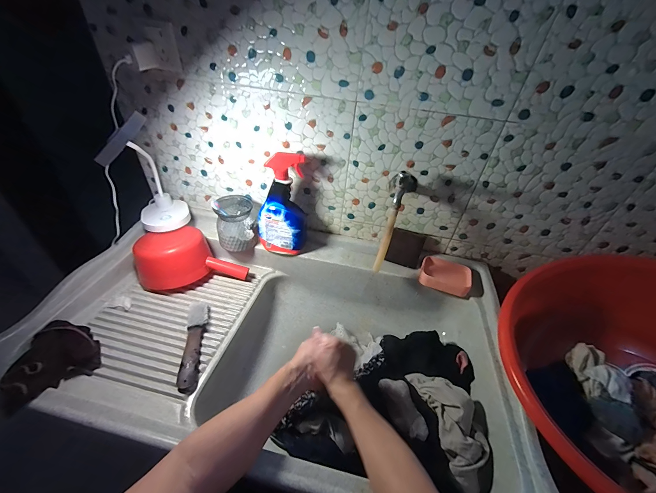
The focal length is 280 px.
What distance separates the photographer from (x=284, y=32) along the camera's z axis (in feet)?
1.734

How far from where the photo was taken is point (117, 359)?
0.541m

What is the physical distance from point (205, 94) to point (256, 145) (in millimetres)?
150

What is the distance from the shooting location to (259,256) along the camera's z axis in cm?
79.8

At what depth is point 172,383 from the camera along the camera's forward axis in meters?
0.518

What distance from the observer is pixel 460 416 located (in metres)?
0.517

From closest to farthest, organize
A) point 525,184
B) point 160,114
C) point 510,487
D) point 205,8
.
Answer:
1. point 510,487
2. point 205,8
3. point 525,184
4. point 160,114

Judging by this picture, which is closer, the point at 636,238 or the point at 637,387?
the point at 637,387

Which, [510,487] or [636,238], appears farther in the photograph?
[636,238]

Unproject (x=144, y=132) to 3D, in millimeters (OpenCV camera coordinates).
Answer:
(-485, -301, 728)

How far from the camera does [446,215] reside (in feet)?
2.292

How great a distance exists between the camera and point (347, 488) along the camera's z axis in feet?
1.299

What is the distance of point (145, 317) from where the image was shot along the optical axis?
2.107 ft

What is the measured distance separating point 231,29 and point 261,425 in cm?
71.2

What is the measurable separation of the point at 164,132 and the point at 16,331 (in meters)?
0.526

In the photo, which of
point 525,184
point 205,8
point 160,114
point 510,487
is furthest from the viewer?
point 160,114

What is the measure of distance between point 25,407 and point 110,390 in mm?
107

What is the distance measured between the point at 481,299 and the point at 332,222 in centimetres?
43.1

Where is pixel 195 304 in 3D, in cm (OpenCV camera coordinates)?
(-31.3, 13.6, 65.2)

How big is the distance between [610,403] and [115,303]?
105.4cm

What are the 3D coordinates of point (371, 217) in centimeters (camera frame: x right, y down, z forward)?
(11.8, -7.9, 74.9)

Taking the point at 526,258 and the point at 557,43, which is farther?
the point at 526,258

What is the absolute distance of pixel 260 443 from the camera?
1.339 feet
